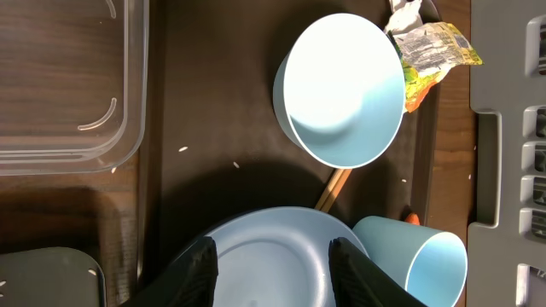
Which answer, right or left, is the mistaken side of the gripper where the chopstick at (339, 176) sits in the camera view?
Left.
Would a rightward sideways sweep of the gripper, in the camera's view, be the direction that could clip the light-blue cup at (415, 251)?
Yes.
